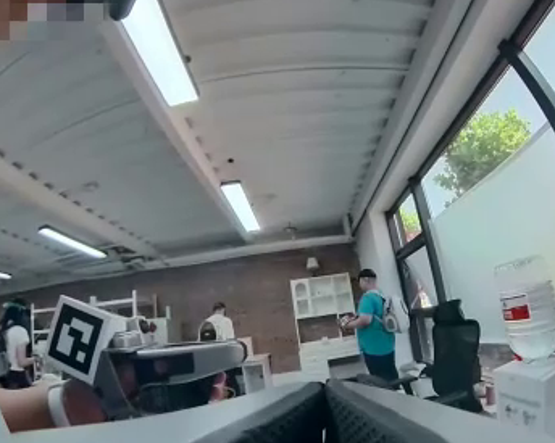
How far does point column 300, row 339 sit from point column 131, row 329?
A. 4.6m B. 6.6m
A. 4.6m
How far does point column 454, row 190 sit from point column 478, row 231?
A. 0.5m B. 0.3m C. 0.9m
A. 0.5m
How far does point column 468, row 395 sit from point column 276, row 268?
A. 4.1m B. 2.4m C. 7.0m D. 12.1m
A. 4.1m
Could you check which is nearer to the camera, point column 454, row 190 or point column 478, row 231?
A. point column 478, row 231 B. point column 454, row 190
A. point column 478, row 231
